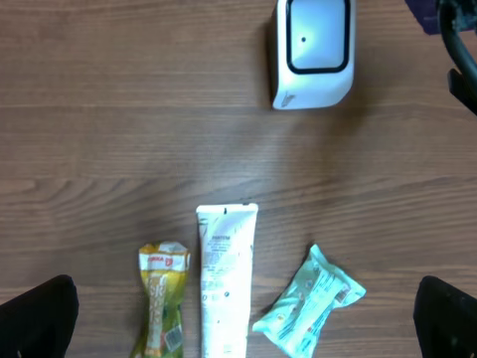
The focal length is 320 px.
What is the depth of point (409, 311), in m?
0.422
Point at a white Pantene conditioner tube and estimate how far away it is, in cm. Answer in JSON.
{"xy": [227, 222], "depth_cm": 37.4}
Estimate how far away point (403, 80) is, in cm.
44.8
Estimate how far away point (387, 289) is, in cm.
42.1
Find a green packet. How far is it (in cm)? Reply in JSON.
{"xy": [322, 289], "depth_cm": 37.5}
